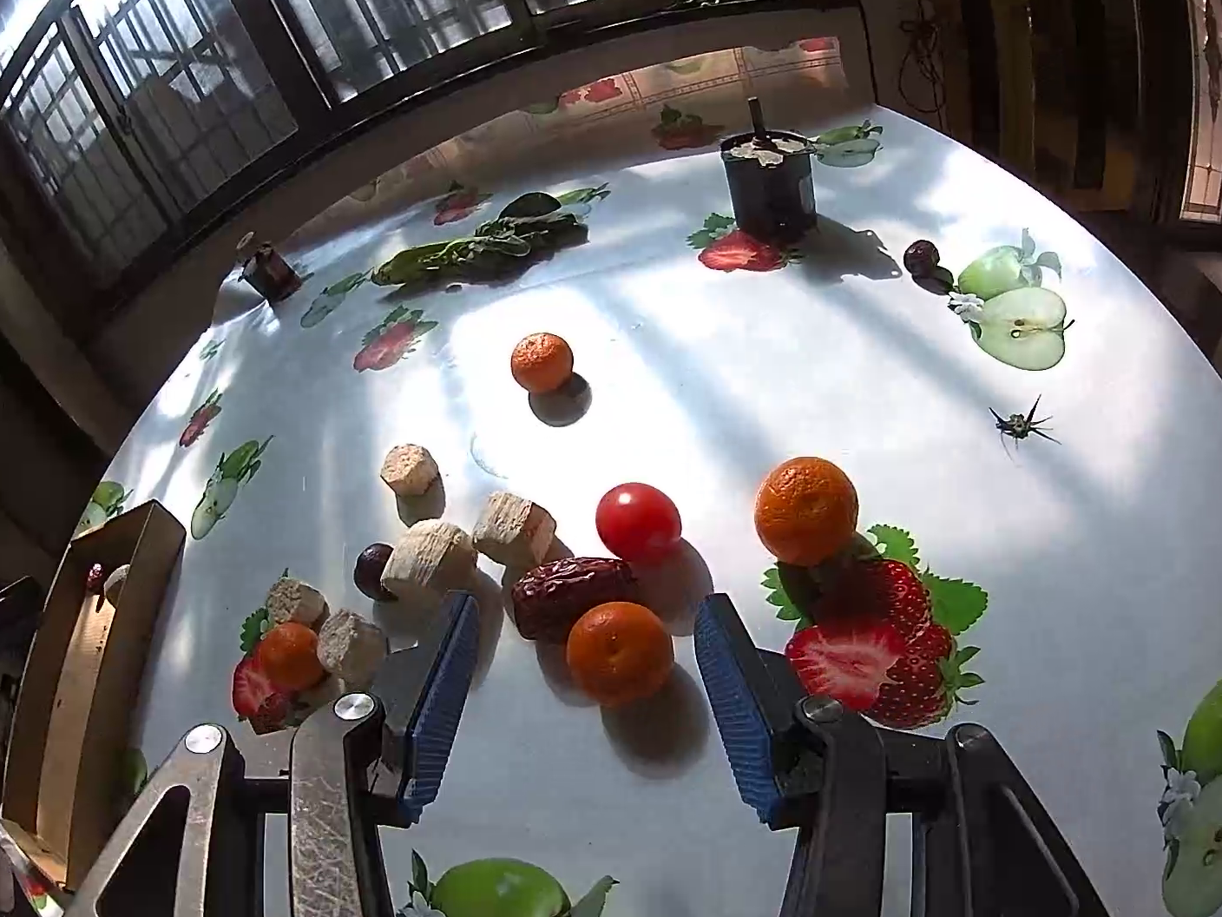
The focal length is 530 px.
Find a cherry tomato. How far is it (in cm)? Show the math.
Pixel: (637, 522)
Edge pixels: (595, 521), (680, 521)
Size in the image = 680 - 595 = 85 px
True size ~ 3.0 cm
Depth = focal length * true size / size in the image = 530 * 3.0 / 85 = 18.7 cm
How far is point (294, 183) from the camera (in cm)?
110.1
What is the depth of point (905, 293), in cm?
24.1
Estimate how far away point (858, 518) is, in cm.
17.5
